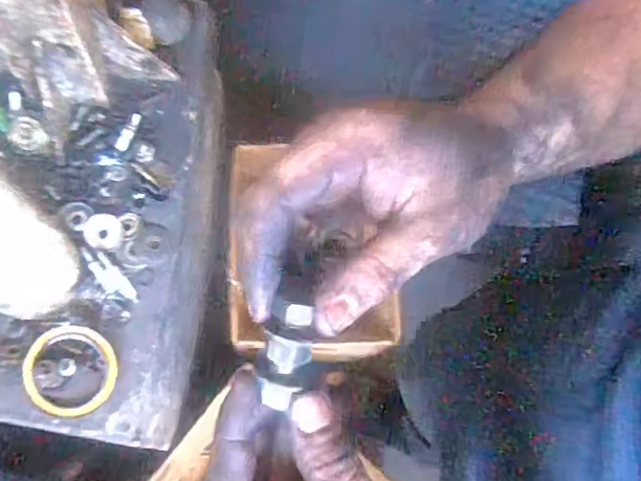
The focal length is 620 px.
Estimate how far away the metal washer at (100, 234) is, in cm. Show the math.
Edges: (82, 231), (123, 231)
True span ≈ 5.0 cm
Span in the image = 123 - 82 = 41 px
Depth = focal length * true span / span in the image = 620 * 5.0 / 41 = 75.6 cm
